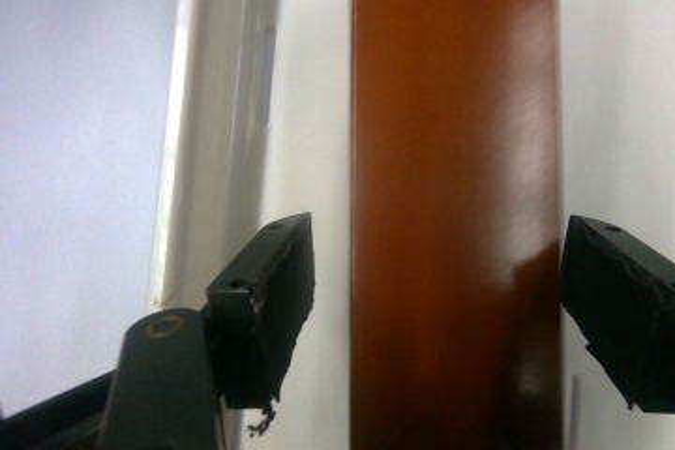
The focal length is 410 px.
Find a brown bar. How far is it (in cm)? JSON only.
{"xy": [456, 375], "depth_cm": 7.5}
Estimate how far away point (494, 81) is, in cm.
9.1
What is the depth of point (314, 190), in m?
0.142
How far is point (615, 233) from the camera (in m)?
0.080
